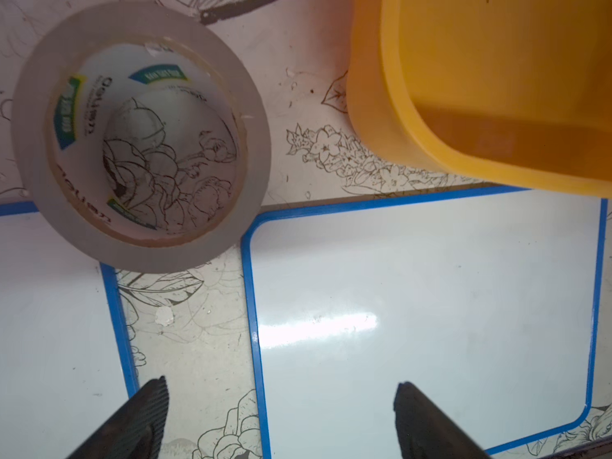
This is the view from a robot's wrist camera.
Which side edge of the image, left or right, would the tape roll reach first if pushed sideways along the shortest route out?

Left

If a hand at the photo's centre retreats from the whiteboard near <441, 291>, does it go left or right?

Left

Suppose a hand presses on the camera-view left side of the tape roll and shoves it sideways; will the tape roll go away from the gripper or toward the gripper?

Toward the gripper

